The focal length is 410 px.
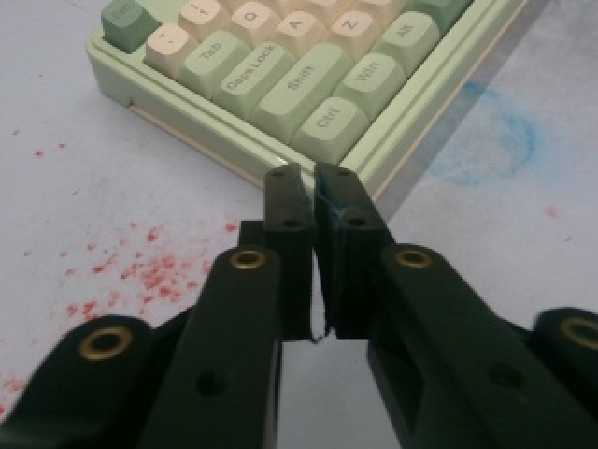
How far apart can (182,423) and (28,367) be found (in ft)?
0.42

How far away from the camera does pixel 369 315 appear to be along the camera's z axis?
0.285ft

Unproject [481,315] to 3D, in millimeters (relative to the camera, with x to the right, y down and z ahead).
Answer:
(28, 14, 63)

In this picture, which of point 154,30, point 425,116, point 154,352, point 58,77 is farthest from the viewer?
point 58,77

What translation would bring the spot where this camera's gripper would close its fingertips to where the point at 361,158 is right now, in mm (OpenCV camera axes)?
(19, -17, 26)

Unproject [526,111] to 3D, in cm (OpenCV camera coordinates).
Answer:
(8.7, -4.3, 15.8)

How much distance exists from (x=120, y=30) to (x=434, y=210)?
0.14m

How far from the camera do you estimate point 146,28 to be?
0.17m

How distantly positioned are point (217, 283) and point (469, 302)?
0.138 feet

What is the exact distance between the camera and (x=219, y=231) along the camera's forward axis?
0.15 metres

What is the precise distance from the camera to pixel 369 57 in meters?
0.14

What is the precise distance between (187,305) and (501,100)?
144mm

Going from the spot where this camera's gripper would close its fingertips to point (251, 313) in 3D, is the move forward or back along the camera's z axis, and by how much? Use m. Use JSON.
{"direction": "back", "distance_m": 0.044}

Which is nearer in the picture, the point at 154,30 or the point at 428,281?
the point at 428,281

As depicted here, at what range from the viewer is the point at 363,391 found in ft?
0.40

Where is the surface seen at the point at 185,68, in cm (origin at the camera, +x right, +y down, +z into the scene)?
(-4.3, -5.9, 15.1)

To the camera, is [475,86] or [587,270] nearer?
[587,270]

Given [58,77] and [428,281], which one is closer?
[428,281]

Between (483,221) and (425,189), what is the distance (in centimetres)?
2.2

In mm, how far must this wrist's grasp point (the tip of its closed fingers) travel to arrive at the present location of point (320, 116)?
42

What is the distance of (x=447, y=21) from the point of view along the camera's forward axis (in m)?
0.15

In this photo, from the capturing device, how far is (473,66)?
165 millimetres

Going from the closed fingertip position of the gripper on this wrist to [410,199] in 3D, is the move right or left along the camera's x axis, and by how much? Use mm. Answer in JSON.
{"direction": "right", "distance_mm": 39}

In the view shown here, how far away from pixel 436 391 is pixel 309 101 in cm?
10.6

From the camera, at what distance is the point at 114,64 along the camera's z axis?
167 mm

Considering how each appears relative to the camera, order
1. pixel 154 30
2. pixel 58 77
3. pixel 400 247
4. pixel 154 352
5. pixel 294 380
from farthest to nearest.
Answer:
pixel 58 77 → pixel 154 30 → pixel 294 380 → pixel 400 247 → pixel 154 352

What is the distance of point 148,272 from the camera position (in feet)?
0.50
